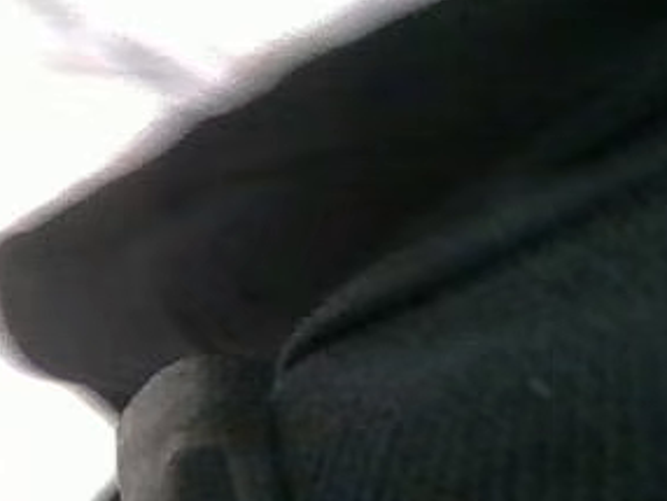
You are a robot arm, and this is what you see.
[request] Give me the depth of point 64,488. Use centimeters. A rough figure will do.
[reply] Its depth is about 72 cm.
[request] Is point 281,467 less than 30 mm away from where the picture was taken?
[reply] nope
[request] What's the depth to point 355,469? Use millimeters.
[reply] Looks like 62 mm.
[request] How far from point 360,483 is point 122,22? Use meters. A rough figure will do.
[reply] About 0.90 m apart.
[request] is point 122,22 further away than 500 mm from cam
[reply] yep
